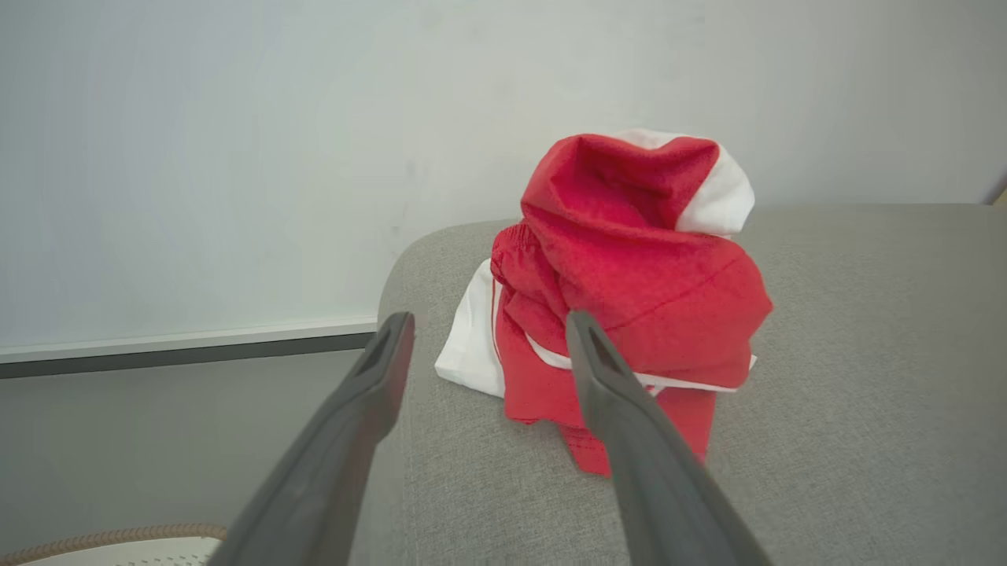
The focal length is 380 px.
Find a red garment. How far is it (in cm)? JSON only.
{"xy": [595, 256], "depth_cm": 18.8}
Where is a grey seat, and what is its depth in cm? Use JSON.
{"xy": [858, 462], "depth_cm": 22.4}
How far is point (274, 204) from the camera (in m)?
0.527
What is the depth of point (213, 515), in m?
0.499
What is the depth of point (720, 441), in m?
0.235
